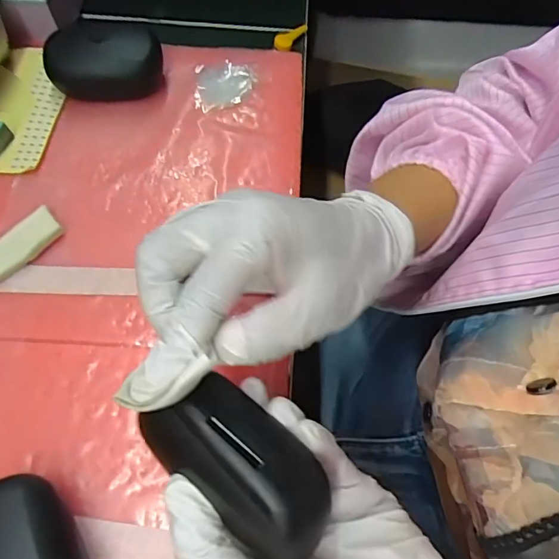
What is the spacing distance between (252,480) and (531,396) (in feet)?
0.365

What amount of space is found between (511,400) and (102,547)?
21.4 centimetres

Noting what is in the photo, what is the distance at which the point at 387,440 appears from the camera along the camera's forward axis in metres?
0.300

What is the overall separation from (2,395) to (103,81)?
23.1 cm

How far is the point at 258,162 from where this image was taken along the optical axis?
1.105ft

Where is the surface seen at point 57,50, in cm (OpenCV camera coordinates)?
(-16.9, -17.4, 33.8)

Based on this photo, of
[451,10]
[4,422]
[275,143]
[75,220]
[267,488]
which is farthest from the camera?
[451,10]

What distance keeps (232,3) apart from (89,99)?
0.742 feet

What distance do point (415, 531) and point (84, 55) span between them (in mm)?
363

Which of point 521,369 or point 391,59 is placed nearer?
point 521,369

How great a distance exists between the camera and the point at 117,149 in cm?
33.3

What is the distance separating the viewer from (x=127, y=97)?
34.6 cm

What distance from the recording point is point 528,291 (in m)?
0.197

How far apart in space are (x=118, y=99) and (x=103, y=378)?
0.709 feet

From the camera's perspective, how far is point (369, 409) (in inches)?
12.79

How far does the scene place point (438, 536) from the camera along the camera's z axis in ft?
0.908

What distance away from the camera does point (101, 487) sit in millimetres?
245

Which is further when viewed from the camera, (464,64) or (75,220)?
(464,64)

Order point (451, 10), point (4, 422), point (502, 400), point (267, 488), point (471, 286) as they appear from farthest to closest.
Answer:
1. point (451, 10)
2. point (4, 422)
3. point (471, 286)
4. point (502, 400)
5. point (267, 488)

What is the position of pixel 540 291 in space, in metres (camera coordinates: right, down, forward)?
(0.112, 0.005, 0.192)

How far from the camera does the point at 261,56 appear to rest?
14.82 inches

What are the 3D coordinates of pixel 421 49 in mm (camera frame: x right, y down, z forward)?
(277, -449, 870)

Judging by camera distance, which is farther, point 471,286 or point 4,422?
point 4,422
